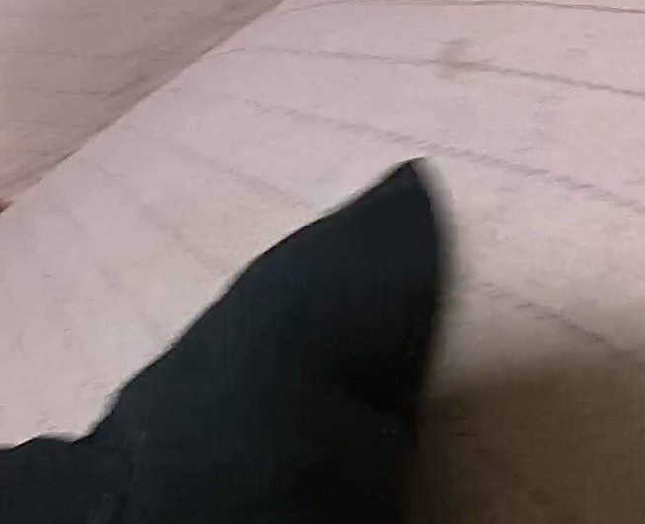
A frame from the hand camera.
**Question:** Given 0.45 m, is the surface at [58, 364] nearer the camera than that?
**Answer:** Yes.

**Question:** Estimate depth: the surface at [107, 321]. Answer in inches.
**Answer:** 10.0 in.

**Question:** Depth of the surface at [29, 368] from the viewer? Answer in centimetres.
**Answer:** 28.2 cm.

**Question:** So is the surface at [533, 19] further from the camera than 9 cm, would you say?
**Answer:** Yes.

